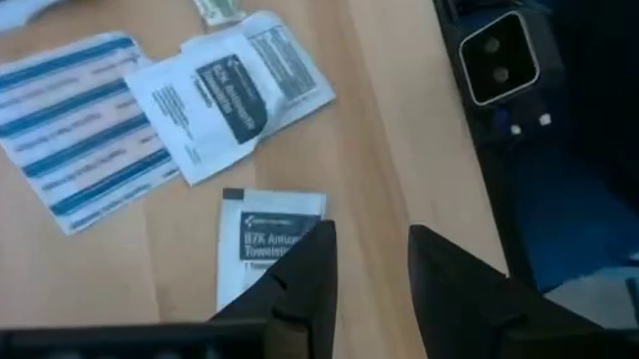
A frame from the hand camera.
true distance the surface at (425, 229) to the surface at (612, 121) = 61.6cm
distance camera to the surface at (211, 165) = 17.3cm
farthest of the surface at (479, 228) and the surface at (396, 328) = the surface at (479, 228)
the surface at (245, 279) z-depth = 16.9cm
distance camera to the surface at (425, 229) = 10.1cm
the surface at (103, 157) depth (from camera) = 15.7cm
